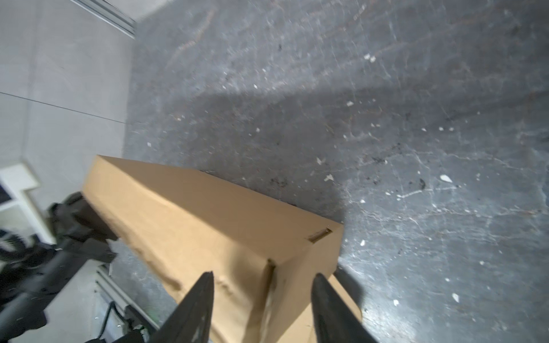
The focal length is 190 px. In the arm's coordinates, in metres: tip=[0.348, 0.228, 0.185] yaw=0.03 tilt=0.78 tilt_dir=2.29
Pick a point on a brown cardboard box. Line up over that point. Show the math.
Brown cardboard box: at (195, 224)
Going straight down, the gripper lands at: (260, 281)
Gap right in the picture ≈ -0.052 m
Gap up in the picture ≈ 0.022 m
Picture right, in the arm's axes = (cos(yaw), sin(yaw)) = (cos(0.03), sin(0.03)) = (1.000, 0.030)
Picture up, in the arm's axes = (-sin(yaw), cos(yaw)) = (-0.030, 1.000)
Move = gap right · picture right + gap up · picture up = -0.052 · (1.000, 0.030) + 0.022 · (-0.030, 1.000) = (-0.053, 0.020) m
Goal = tip + move = (0.348, 0.228) + (-0.053, 0.020) = (0.295, 0.248) m
Distance to move = √((-0.053)² + 0.020²) = 0.057 m
Lined up already (within 0.02 m)? 0.057 ≥ 0.02, so no
